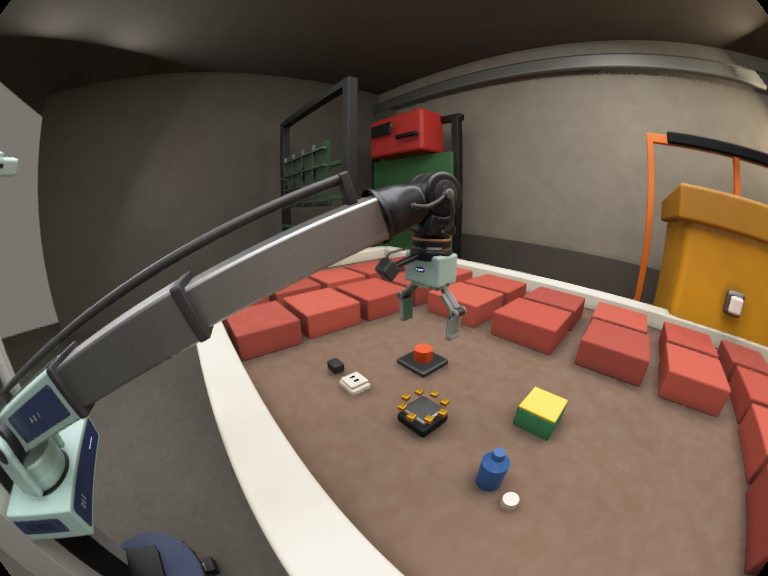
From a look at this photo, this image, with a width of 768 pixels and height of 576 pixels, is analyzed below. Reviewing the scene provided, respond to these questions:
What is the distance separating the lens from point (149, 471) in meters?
0.970

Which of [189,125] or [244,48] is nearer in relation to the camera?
[244,48]

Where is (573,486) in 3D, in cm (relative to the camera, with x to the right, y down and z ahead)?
(37.4, 39.1, 37.4)

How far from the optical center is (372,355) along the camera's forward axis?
3.033ft

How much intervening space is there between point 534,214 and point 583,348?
273.1 centimetres

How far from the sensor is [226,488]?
1029mm

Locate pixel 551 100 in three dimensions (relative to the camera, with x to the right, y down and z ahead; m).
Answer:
(1.944, -2.176, 2.389)

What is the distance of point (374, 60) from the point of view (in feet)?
10.157

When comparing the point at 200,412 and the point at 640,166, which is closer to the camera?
the point at 200,412

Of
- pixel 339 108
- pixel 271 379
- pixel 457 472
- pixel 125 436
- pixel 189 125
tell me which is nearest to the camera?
pixel 457 472

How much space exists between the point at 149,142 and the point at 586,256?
18.009 feet

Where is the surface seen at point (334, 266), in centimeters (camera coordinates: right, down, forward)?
(-38.3, -16.6, 217.3)

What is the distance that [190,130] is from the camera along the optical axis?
277.9 cm

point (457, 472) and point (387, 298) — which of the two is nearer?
point (457, 472)

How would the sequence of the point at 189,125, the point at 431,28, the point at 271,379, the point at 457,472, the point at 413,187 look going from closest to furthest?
the point at 413,187
the point at 457,472
the point at 271,379
the point at 431,28
the point at 189,125

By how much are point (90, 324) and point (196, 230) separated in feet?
6.941

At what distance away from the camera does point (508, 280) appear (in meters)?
1.418

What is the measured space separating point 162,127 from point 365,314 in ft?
12.586

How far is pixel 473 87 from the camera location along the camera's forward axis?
122.01 inches

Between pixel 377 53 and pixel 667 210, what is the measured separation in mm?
3698

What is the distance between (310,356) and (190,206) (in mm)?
3466

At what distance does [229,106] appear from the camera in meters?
3.014

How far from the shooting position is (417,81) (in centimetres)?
376.6
